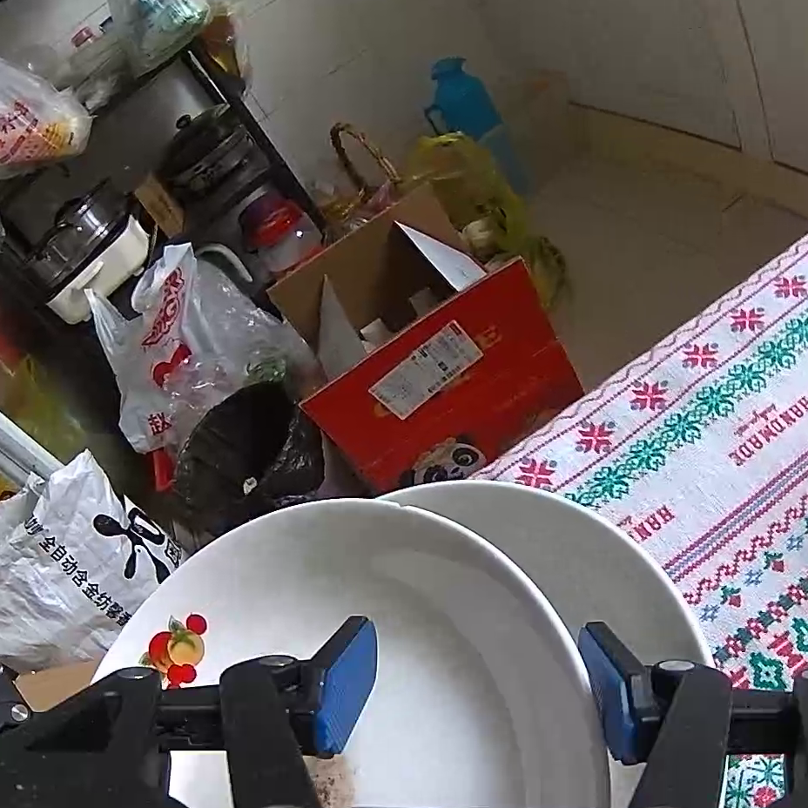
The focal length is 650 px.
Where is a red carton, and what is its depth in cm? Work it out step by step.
Location: (447, 385)
Edge pixels: (311, 418), (529, 275)
Span in pixels = sqrt((529 - 311)**2 + (418 - 275)**2) = 261 px
Physical span ~ 29.7 cm
Distance = focal length * physical span / span in pixels = 650 * 29.7 / 261 = 74.0 cm
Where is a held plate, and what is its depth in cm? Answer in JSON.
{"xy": [429, 629], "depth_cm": 15.9}
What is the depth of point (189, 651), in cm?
18.4
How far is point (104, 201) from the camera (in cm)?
102.2
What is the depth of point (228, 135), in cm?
114.0
